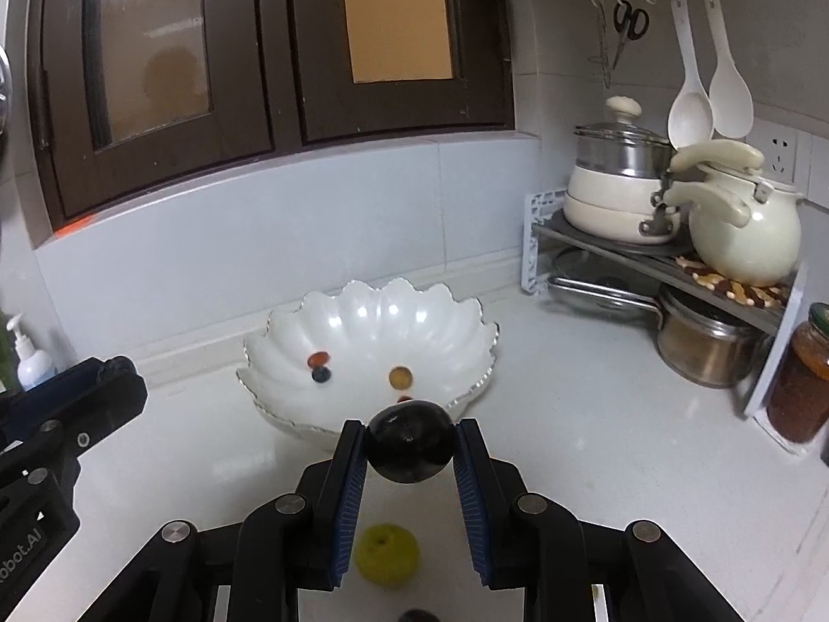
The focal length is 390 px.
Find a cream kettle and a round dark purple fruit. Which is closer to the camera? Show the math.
Cream kettle: at (731, 238), depth ≈ 30.1 cm
Round dark purple fruit: at (409, 440), depth ≈ 10.9 cm
Depths: 10.9 < 30.1
Answer: round dark purple fruit
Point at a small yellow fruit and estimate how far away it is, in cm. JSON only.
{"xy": [384, 554], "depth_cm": 22.9}
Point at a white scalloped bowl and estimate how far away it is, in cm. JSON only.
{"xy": [371, 332], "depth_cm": 52.1}
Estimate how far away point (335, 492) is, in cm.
8.5
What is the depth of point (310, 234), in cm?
49.1
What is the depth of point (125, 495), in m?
0.31
